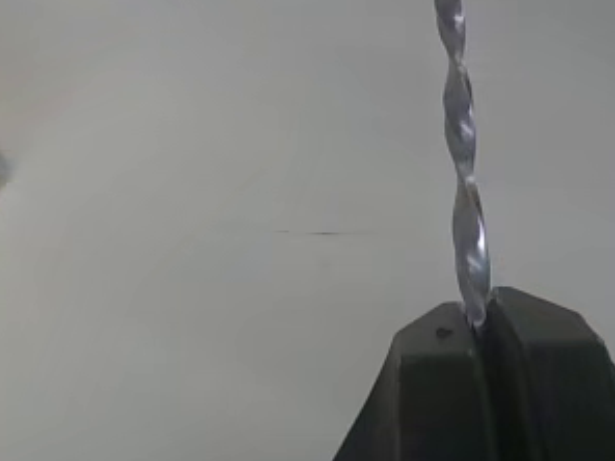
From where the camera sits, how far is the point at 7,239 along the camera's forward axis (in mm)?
190

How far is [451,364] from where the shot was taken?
7.5 centimetres

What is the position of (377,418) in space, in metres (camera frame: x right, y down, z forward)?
(0.006, 0.017, 0.073)

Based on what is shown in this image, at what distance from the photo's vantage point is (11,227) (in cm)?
19.2

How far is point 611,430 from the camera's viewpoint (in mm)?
65

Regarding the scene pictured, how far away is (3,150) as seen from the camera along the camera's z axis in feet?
0.669

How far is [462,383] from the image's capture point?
0.237ft

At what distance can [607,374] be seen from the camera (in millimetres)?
70

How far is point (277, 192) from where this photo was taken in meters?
0.191

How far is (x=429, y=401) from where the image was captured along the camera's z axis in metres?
0.071
